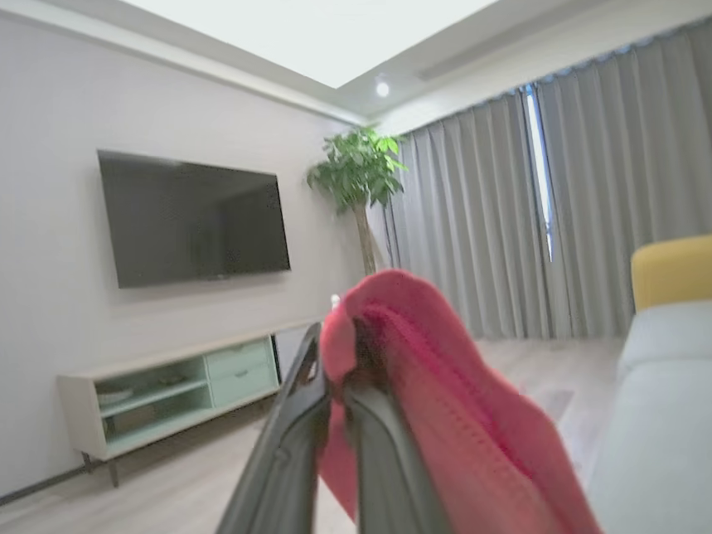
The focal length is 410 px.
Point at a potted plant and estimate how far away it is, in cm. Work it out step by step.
Location: (353, 176)
Opposite edges: (306, 179), (386, 205)
Span in pixels = sqrt((386 - 306)^2 + (205 - 179)^2) = 84 px
True span ≈ 67.4 cm
Distance from the camera = focal length * true span / span in pixels = 410 * 67.4 / 84 = 329.0 cm
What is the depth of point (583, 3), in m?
2.618
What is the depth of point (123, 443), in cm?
175.8
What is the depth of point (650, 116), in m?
2.701
